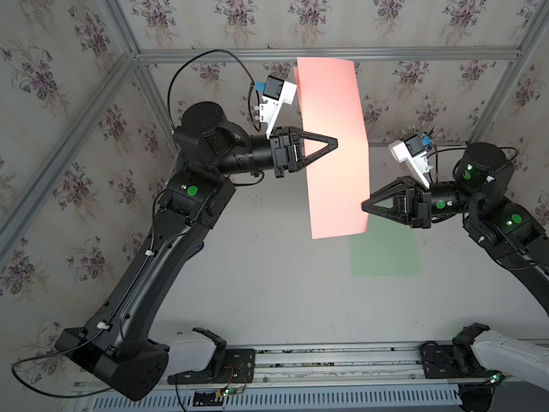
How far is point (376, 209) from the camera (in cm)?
51.9
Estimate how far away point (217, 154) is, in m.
0.437
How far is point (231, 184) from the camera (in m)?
0.463
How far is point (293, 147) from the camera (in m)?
0.476
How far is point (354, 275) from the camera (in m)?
0.897
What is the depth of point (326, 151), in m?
0.494
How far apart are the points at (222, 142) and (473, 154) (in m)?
0.368
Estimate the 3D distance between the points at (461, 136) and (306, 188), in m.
0.988
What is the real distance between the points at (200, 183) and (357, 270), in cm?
60.3
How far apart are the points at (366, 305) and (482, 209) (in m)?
0.481
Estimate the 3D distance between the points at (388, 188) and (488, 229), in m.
0.162
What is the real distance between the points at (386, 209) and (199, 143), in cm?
32.3
